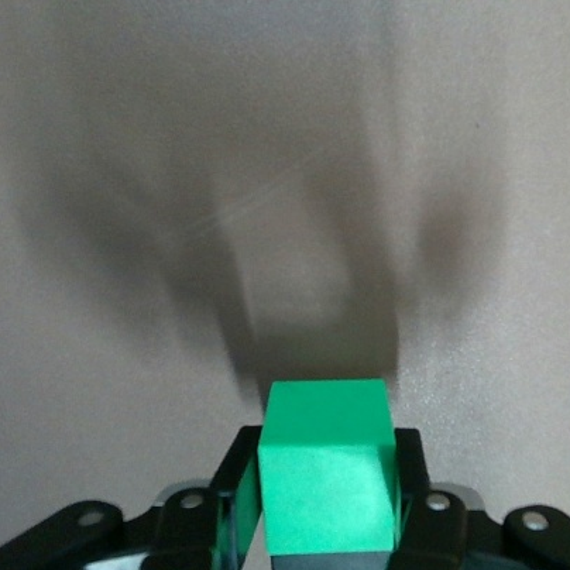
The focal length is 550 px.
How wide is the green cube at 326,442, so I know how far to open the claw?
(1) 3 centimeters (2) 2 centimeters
(1)
